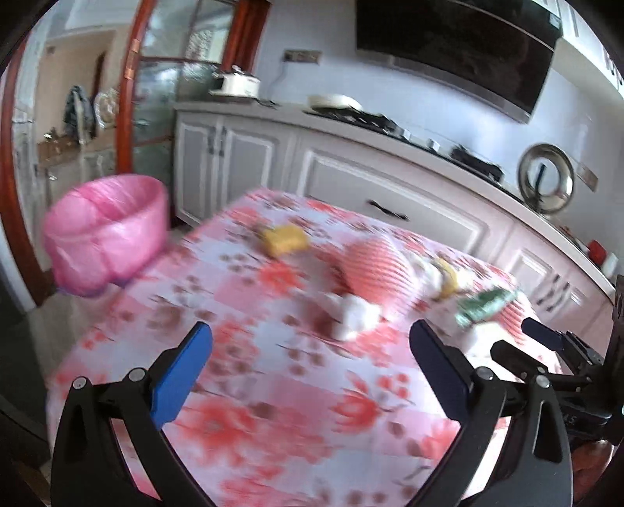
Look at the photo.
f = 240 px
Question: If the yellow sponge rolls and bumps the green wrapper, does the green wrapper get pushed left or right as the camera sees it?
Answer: Right

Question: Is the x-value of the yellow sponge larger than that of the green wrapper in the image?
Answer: No

